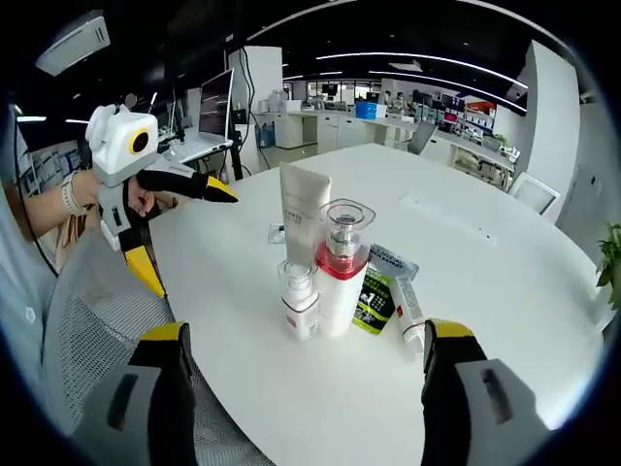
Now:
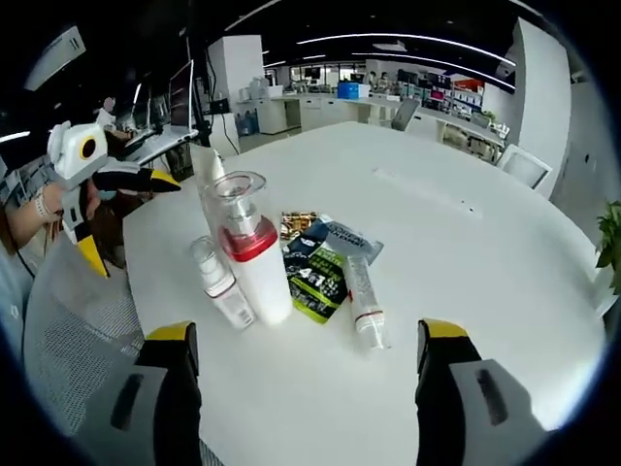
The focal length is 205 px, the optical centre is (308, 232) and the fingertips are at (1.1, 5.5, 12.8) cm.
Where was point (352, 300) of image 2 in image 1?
[402, 314]
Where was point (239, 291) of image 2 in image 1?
[317, 307]
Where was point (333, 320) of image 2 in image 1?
[384, 332]
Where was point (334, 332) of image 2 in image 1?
[385, 342]
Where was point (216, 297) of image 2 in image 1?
[301, 312]
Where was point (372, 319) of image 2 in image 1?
[417, 330]
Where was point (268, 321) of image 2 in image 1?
[331, 333]
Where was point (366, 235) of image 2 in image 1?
[403, 258]
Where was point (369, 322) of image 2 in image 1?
[415, 332]
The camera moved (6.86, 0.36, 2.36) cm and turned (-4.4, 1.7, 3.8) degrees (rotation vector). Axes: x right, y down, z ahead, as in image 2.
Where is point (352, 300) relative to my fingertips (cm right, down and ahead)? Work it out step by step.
Same point in image 1: (402, 314)
Lens distortion: too large to triangulate
Depth by eye: about 20.9 cm
Right of the camera: about 4.8 cm
Down from the camera: about 7.3 cm
From the fingertips = (right, down, depth) - fingertips = (4.8, 7.3, 20.9) - (1.1, 5.5, 12.8) = (3.7, 1.8, 8.1) cm
Would closing now pinch that exact spot? no
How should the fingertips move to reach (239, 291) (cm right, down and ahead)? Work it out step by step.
Same point in image 1: (317, 307)
Lens distortion: too large to triangulate
Depth by eye: about 17.1 cm
Right of the camera: about -6.2 cm
Down from the camera: about 5.3 cm
From the fingertips = (right, down, depth) - fingertips = (-6.2, 5.3, 17.1) - (1.1, 5.5, 12.8) = (-7.3, -0.2, 4.3) cm
Would closing now pinch that exact spot? no
